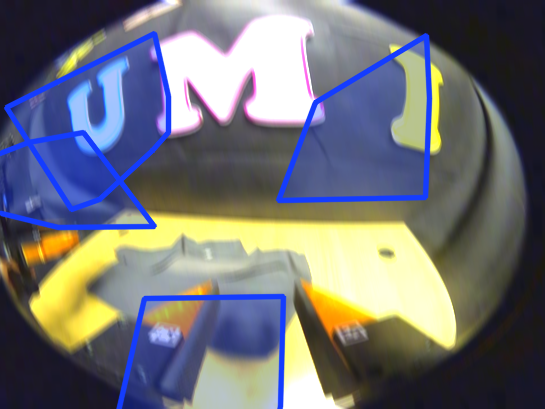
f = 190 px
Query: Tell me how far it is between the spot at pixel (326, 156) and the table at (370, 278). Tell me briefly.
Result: About 12.4 inches, straight-line.
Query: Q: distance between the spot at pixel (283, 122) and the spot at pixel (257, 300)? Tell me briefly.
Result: Just about 14.9 inches.
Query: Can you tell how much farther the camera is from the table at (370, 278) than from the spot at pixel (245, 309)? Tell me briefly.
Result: About 2.5 inches further away.
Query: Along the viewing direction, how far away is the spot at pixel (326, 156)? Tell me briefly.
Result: Roughly 14.4 inches.
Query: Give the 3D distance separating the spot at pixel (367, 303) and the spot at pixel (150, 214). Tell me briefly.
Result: That's roughly 29.6 inches.
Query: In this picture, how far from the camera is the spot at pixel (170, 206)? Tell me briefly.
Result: That's 21.1 inches.
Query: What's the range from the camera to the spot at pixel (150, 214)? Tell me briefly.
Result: It's roughly 22.9 inches from the lens.
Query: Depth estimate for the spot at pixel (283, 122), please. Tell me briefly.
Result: The depth is 12.6 inches.
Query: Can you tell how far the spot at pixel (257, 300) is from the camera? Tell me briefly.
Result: About 11.0 inches from the camera.
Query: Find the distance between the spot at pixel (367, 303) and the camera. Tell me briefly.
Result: The spot at pixel (367, 303) sits about 10.5 inches away.
